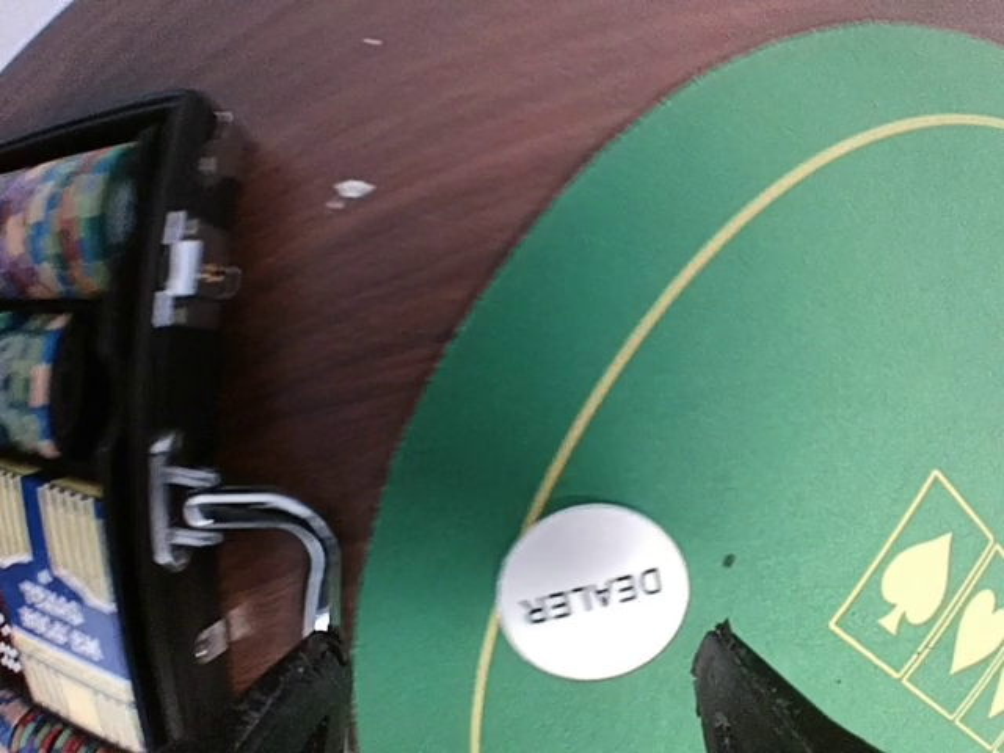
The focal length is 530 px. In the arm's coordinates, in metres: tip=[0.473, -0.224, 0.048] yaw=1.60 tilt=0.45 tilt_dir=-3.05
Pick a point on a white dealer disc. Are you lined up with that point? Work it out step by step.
White dealer disc: pixel (593, 584)
Spot straight below the gripper: (526, 602)
Gap right in the image ≈ 0.017 m
Gap up in the image ≈ 0.005 m
Image right, in the arm's axes = (cos(yaw), sin(yaw)) = (cos(1.60), sin(1.60)) = (-0.029, 1.000)
Image up, in the arm's axes = (-sin(yaw), cos(yaw)) = (-1.000, -0.029)
Move = gap right * image right + gap up * image up = 0.017 * (-0.029, 1.000) + 0.005 * (-1.000, -0.029) = (-0.005, 0.017) m
New position = tip + move = (0.473, -0.224) + (-0.005, 0.017) = (0.468, -0.207) m
Length of the move = sqrt((-0.005)^2 + 0.017^2) = 0.018 m
Lined up (within 0.02 m)? 0.018 < 0.02, so yes
